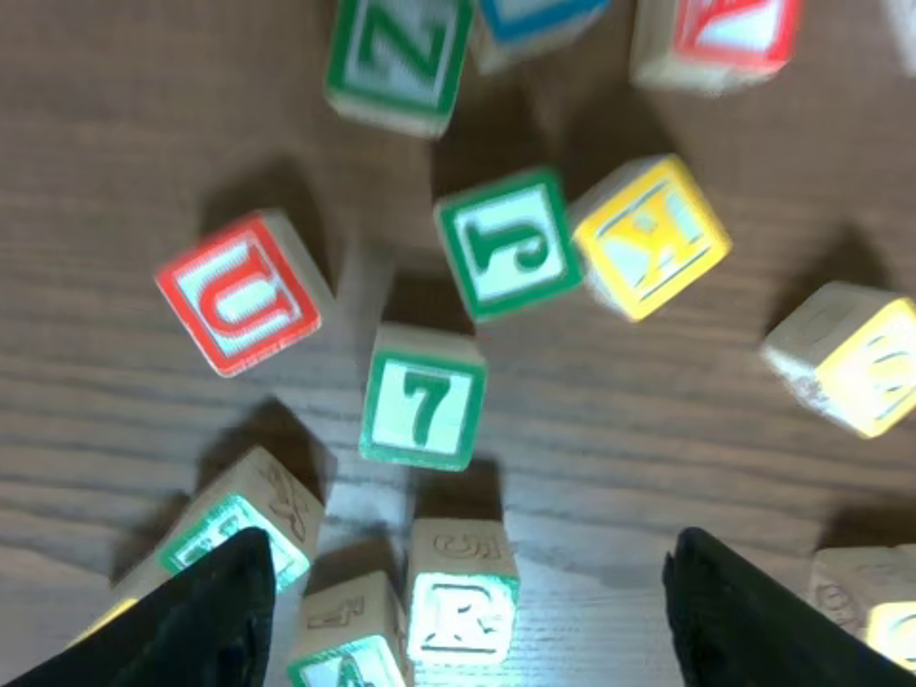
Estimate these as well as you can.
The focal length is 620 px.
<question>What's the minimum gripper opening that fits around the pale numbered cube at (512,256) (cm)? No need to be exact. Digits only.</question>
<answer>3</answer>
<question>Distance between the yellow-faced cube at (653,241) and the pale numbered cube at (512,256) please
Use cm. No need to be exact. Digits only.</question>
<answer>4</answer>
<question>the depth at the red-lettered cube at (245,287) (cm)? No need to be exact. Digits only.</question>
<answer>15</answer>
